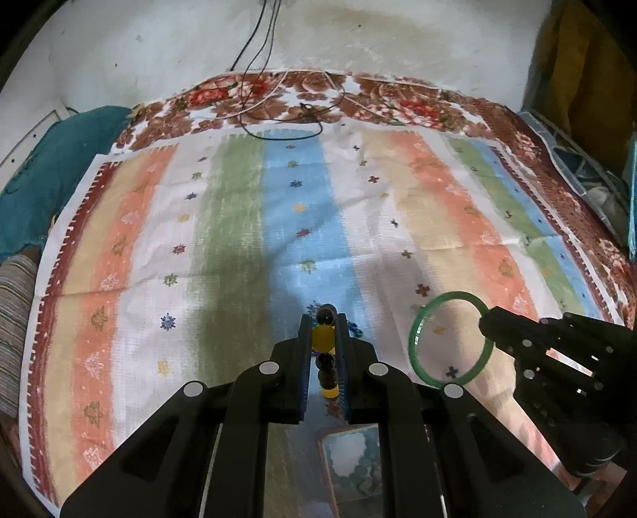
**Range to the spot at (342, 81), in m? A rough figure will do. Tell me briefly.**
Relative to the camera, the spot at (342, 81) sits at a depth of 0.63 meters.

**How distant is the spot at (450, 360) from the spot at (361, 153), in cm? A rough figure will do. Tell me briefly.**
The estimated distance from the spot at (450, 360) to the spot at (361, 153) is 42 centimeters.

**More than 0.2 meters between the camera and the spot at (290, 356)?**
No.

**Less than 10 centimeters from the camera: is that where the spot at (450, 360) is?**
No.

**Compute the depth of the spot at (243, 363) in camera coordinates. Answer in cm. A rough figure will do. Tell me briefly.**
From where the picture was taken, the spot at (243, 363) is about 24 centimeters away.

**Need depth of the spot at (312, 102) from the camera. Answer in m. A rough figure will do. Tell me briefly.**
The spot at (312, 102) is at a depth of 0.60 meters.

